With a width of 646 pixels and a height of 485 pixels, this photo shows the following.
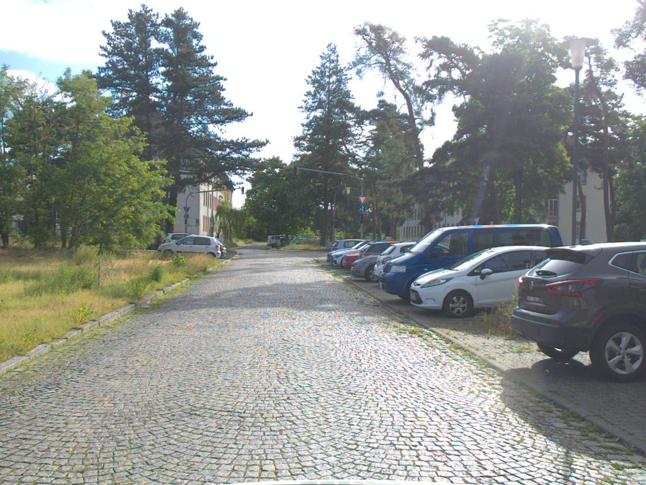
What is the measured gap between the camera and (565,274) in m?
8.01

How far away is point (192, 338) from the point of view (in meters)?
10.1

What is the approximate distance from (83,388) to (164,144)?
51.1 m

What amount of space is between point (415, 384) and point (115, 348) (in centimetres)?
441

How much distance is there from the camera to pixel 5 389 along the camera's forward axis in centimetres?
673

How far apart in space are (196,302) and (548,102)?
41.0 m

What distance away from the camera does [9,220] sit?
111 ft

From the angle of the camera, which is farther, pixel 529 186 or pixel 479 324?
pixel 529 186

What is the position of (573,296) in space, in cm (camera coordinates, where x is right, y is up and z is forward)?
(296, -60, 773)

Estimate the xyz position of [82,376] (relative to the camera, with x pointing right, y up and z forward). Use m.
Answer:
(-2.70, -1.43, 7.30)

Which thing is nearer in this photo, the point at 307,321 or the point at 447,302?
the point at 307,321

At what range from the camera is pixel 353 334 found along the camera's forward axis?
1070 centimetres

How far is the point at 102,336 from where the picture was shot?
34.5 ft

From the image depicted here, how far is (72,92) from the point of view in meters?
36.4

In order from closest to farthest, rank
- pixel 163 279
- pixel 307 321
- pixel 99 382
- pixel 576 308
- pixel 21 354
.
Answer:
pixel 99 382 → pixel 576 308 → pixel 21 354 → pixel 307 321 → pixel 163 279

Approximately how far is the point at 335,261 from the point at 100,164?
545 inches

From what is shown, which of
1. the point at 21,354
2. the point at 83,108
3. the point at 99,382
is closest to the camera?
the point at 99,382

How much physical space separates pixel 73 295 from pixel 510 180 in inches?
1865

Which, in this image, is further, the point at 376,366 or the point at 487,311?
the point at 487,311

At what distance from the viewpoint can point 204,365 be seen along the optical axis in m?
7.77

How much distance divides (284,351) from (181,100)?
53.0 meters

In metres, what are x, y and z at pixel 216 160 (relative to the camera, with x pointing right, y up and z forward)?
(-9.87, 7.28, 60.38)

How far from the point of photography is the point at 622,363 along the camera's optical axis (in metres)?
7.76
